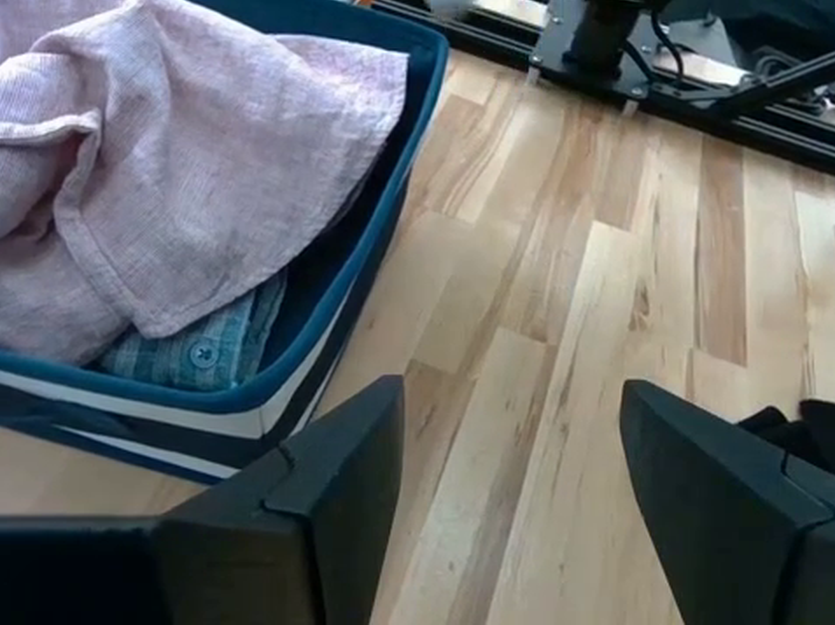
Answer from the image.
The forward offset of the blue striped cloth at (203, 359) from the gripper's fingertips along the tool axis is 0.154 m.
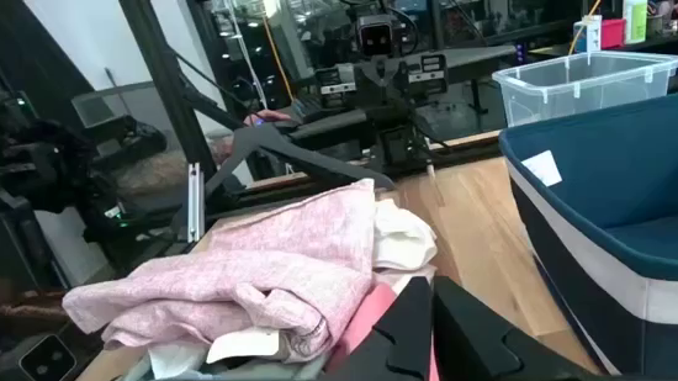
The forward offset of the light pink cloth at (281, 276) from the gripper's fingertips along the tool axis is 0.198 m.
